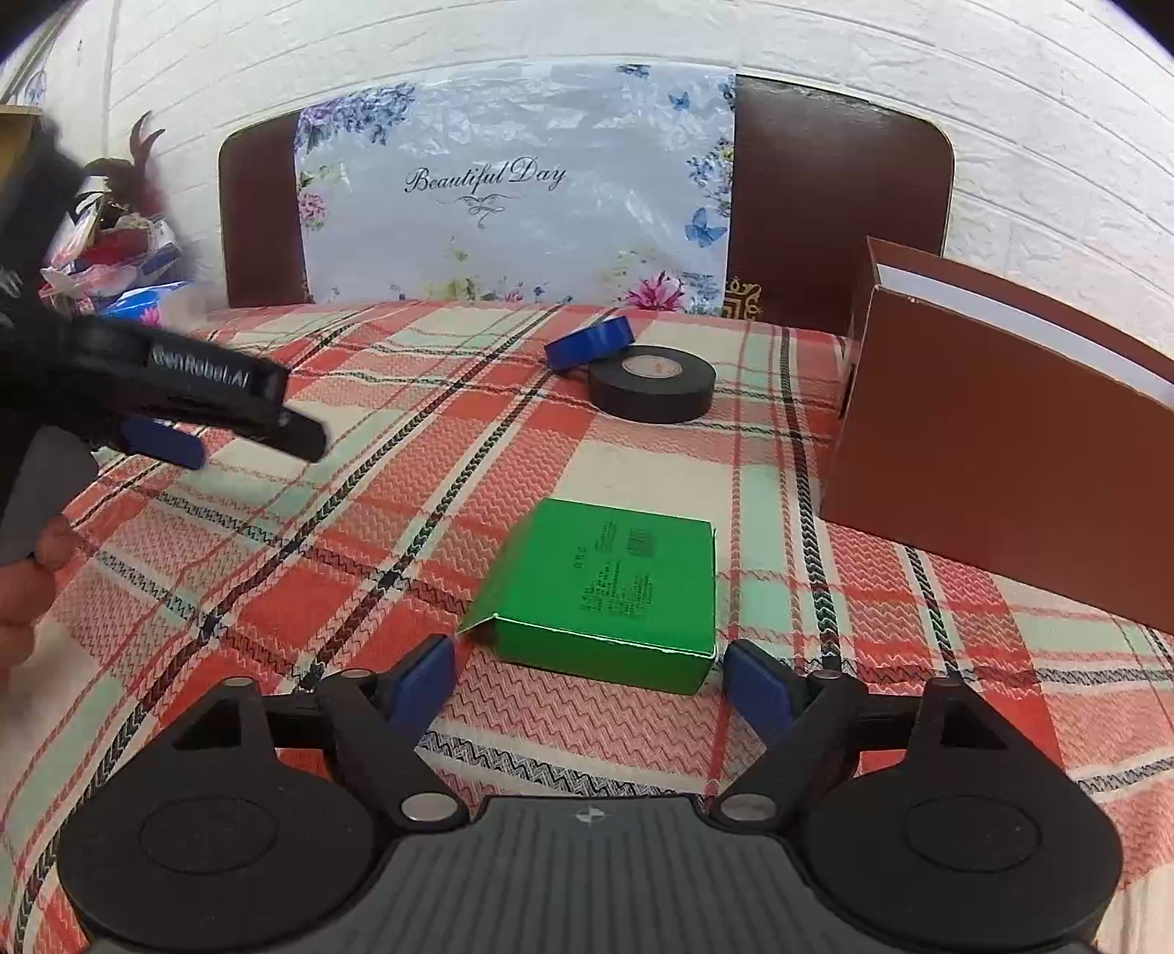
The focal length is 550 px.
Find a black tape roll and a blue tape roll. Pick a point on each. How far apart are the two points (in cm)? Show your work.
Black tape roll: pixel (646, 382), depth ≈ 29.8 cm
Blue tape roll: pixel (605, 339), depth ≈ 31.4 cm
Gap across the image ≈ 3.8 cm
Depth gap = 31.4 − 29.8 = 1.6 cm
Distance = √(gap across the image² + depth gap²) = √(3.8² + 1.6²) = 4.1 cm
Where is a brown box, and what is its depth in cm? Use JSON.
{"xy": [1004, 439], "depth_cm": 16.6}
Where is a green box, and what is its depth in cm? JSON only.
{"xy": [588, 591], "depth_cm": 14.0}
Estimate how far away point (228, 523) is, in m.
0.20
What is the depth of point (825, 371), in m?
0.36
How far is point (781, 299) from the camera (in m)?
0.46
